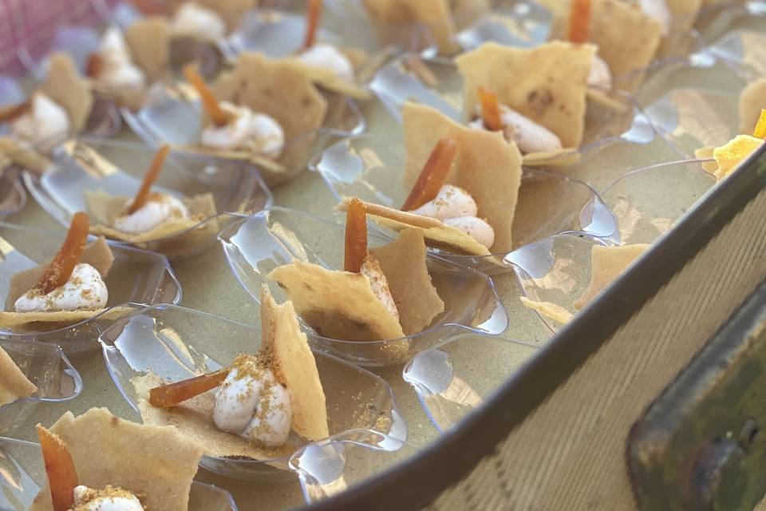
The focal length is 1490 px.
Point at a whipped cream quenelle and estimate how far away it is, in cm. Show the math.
Pixel: (523, 132)
Opposite edges: (479, 112), (561, 148)
Apparent size = sqrt((561 - 479)^2 + (148 - 112)^2) = 90 px
Physical size ≈ 2.9 cm
Depth = focal length * physical size / apparent size = 1490 * 2.9 / 90 = 48.0 cm
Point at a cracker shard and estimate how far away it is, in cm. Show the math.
Pixel: (294, 366)
Opposite edges: (264, 284), (320, 439)
Apparent size = sqrt((320 - 264)^2 + (439 - 284)^2) = 165 px
Physical size ≈ 4.2 cm
Depth = focal length * physical size / apparent size = 1490 * 4.2 / 165 = 37.9 cm
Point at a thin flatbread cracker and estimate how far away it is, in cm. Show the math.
Pixel: (200, 424)
Opposite edges: (130, 381), (288, 454)
Apparent size = sqrt((288 - 130)^2 + (454 - 381)^2) = 174 px
Physical size ≈ 4.5 cm
Depth = focal length * physical size / apparent size = 1490 * 4.5 / 174 = 38.5 cm
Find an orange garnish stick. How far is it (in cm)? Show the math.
Pixel: (65, 255)
Opposite edges: (45, 294), (87, 215)
Apparent size = sqrt((87 - 45)^2 + (294 - 215)^2) = 89 px
Physical size ≈ 2.6 cm
Depth = focal length * physical size / apparent size = 1490 * 2.6 / 89 = 43.5 cm
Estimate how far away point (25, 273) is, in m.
0.453
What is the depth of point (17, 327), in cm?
42.6
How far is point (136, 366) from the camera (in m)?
0.402
